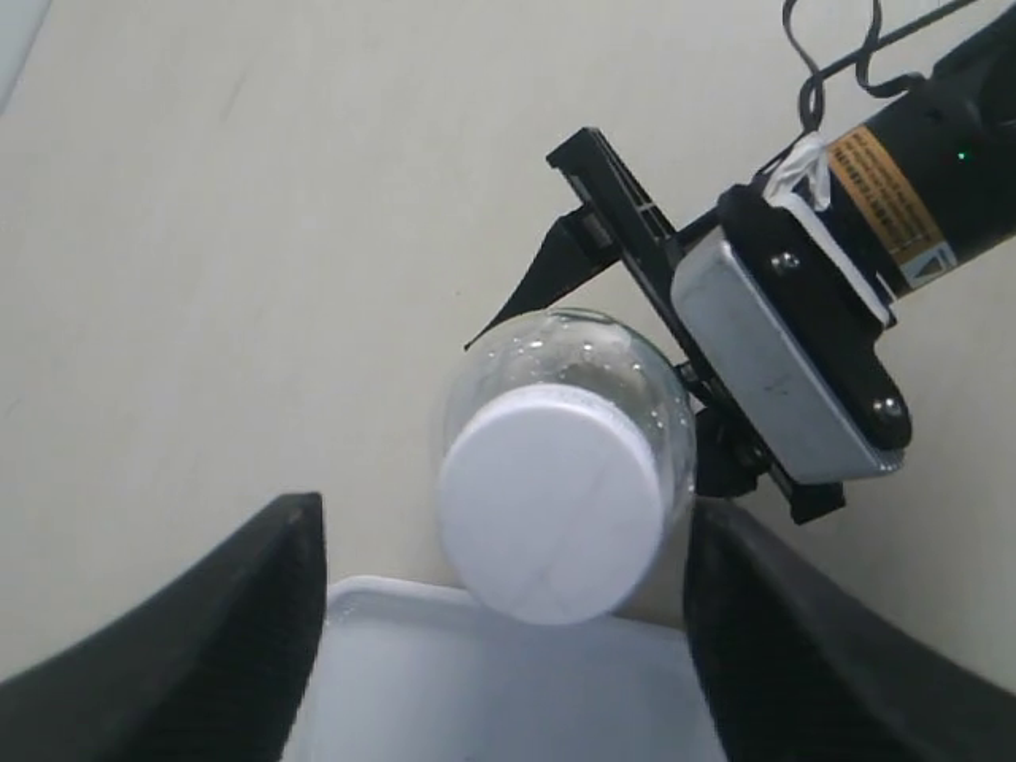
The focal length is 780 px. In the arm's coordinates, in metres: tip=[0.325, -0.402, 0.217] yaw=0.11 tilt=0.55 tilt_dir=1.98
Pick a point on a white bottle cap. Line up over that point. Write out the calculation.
White bottle cap: at (551, 500)
Spot straight below the gripper: (533, 543)
Offset right in the image ≈ 0.004 m
Offset up in the image ≈ 0.007 m
Image right, in the arm's axes = (cos(yaw), sin(yaw)) = (cos(0.11), sin(0.11)) = (0.994, 0.110)
Image up, in the arm's axes = (-sin(yaw), cos(yaw)) = (-0.110, 0.994)
Move = offset right · image right + offset up · image up = 0.004 · (0.994, 0.110) + 0.007 · (-0.110, 0.994) = (0.003, 0.007) m
Target = tip + move = (0.325, -0.402) + (0.003, 0.007) = (0.328, -0.395) m
Distance to move = √(0.003² + 0.007²) = 0.008 m
Lined up before moving (within 0.02 m)? 0.008 < 0.02, so yes
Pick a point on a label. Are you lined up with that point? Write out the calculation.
Label: at (862, 165)
Spot straight below the gripper: (533, 543)
Offset right in the image ≈ 0.091 m
Offset up in the image ≈ 0.110 m
Image right, in the arm's axes = (cos(yaw), sin(yaw)) = (cos(0.11), sin(0.11)) = (0.994, 0.110)
Image up, in the arm's axes = (-sin(yaw), cos(yaw)) = (-0.110, 0.994)
Move = offset right · image right + offset up · image up = 0.091 · (0.994, 0.110) + 0.110 · (-0.110, 0.994) = (0.078, 0.119) m
Target = tip + move = (0.325, -0.402) + (0.078, 0.119) = (0.403, -0.283) m
Distance to move = √(0.078² + 0.119²) = 0.142 m
Lined up (within 0.02 m)? 0.142 ≥ 0.02, so no
